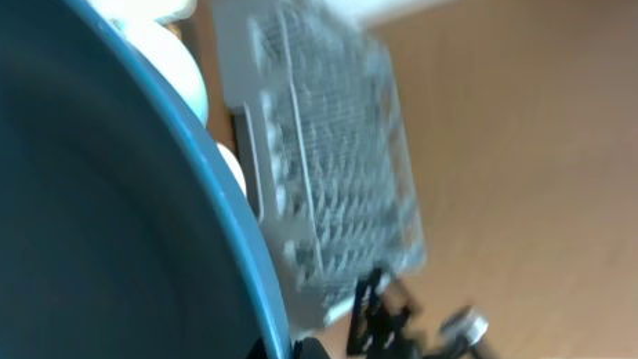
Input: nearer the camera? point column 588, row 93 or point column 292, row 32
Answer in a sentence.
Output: When point column 588, row 93 and point column 292, row 32 are compared by distance to the camera, the closer is point column 292, row 32.
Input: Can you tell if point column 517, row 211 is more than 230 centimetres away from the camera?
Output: no
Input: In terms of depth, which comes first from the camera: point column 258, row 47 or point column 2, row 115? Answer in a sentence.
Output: From the camera's viewpoint, the closer of point column 258, row 47 and point column 2, row 115 is point column 2, row 115.
